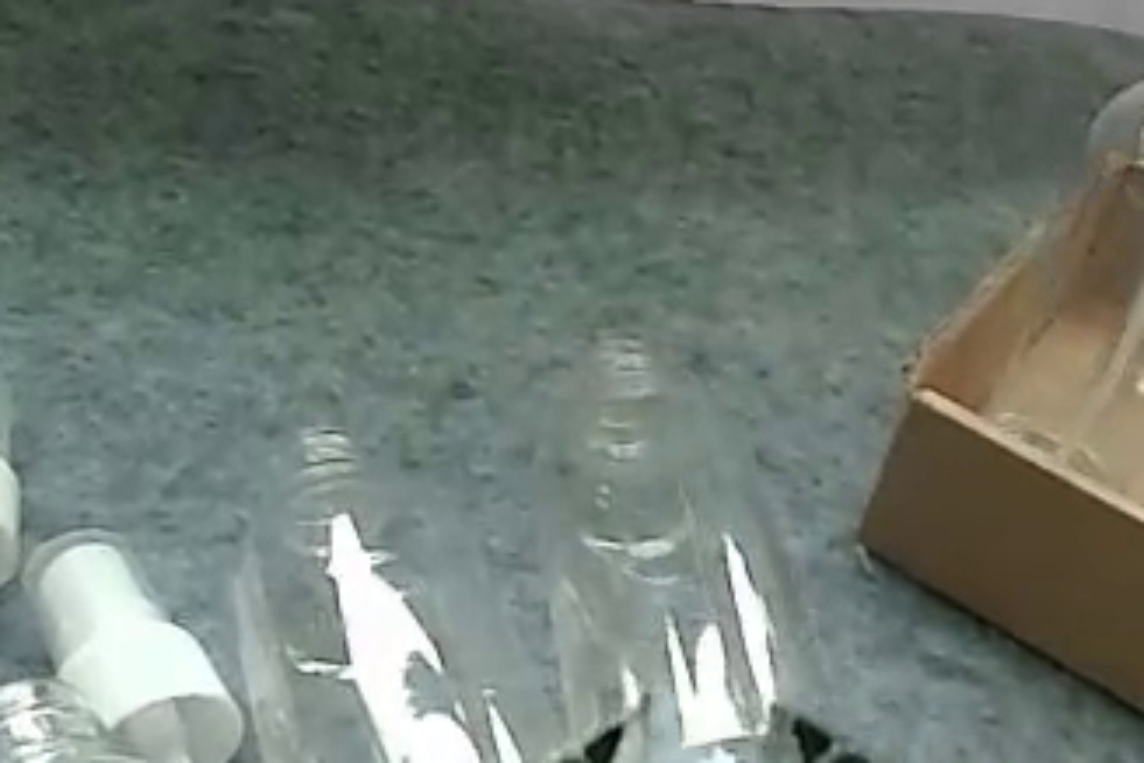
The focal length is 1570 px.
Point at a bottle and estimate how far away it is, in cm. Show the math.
Pixel: (397, 698)
Edge pixels: (249, 691), (501, 616)
Apparent span = √((501 - 249)² + (691 - 616)²) = 263 px
Real span ≈ 4.6 cm
Distance = focal length × real span / apparent span = 1570 × 4.6 / 263 = 27.5 cm
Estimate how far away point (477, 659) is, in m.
0.27
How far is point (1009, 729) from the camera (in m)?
0.30
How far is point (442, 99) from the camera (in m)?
0.41
